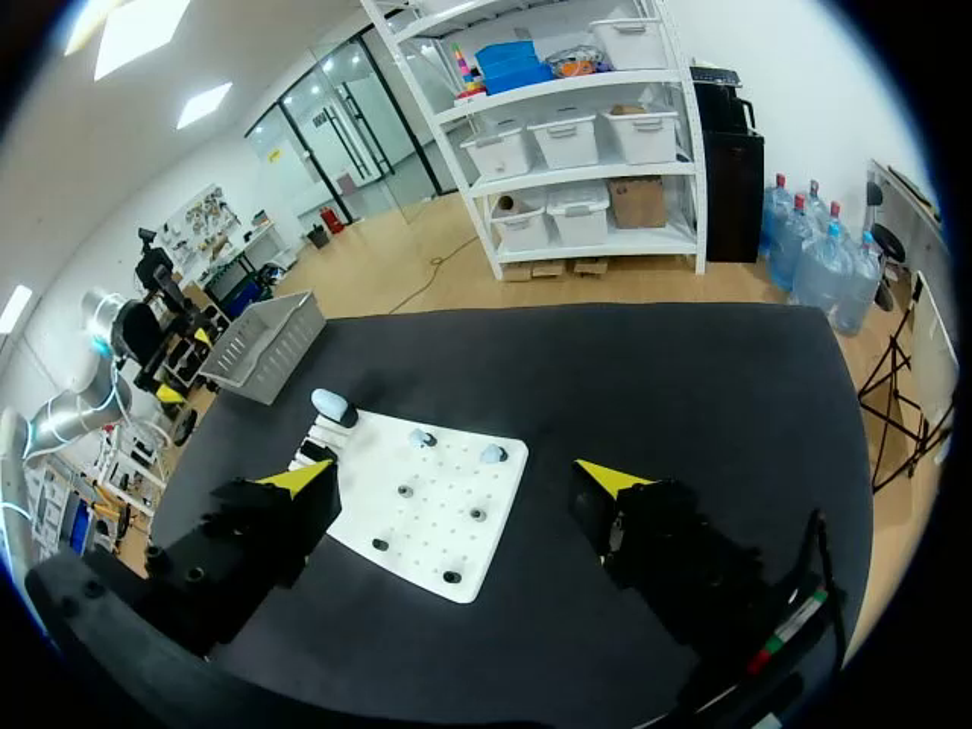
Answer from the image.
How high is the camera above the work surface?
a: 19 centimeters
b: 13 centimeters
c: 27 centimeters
c: 27 centimeters
